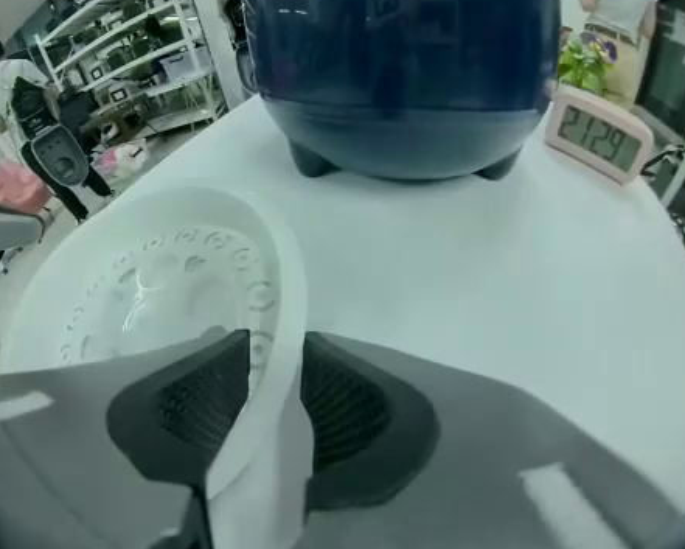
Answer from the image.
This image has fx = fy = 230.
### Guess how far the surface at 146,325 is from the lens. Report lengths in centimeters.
About 13.2 cm

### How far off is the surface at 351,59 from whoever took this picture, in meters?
About 0.105 m

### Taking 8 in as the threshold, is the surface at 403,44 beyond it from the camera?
Nope

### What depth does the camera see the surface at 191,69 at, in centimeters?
About 143.2 cm

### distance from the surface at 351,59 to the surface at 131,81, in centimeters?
About 339.3 cm

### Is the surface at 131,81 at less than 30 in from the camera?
Nope

